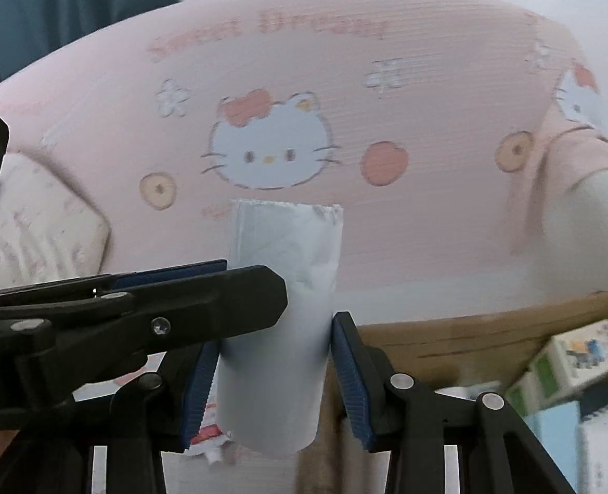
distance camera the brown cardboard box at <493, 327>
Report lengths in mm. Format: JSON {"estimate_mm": 197}
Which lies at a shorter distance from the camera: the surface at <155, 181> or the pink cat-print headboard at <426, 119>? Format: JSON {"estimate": "pink cat-print headboard at <426, 119>"}
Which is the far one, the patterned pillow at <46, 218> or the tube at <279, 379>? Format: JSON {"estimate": "patterned pillow"}
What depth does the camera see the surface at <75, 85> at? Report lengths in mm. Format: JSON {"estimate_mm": 410}
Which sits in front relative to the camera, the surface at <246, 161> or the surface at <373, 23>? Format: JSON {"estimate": "surface at <373, 23>"}
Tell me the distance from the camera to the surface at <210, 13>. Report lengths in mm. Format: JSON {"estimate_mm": 355}
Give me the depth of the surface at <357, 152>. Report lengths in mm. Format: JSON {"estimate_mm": 435}
